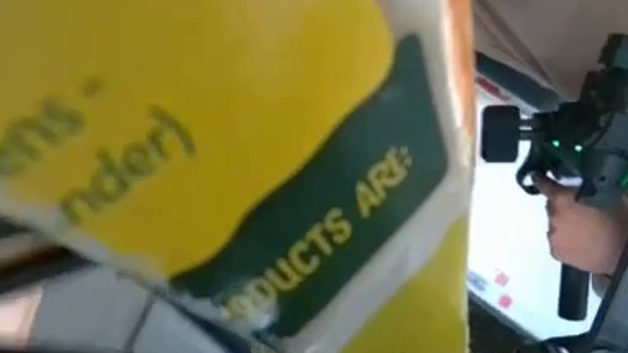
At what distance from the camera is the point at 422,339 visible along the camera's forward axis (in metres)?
0.07

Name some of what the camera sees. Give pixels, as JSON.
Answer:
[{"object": "control handle", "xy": [618, 199]}]

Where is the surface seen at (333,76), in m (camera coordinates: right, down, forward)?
(0.002, -0.010, 0.054)

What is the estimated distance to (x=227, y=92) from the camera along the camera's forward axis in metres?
0.05

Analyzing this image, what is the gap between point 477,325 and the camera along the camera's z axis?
0.08 metres

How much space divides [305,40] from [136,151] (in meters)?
0.02

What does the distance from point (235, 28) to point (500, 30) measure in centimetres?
64.0

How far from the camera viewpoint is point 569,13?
55.5 centimetres

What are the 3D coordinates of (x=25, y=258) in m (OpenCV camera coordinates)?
(-0.208, 0.060, 0.400)

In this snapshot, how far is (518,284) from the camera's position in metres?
2.60

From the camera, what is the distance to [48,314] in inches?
17.90

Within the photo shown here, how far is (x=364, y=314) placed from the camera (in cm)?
6.4

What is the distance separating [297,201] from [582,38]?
23.80 inches

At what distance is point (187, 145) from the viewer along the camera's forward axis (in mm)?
50
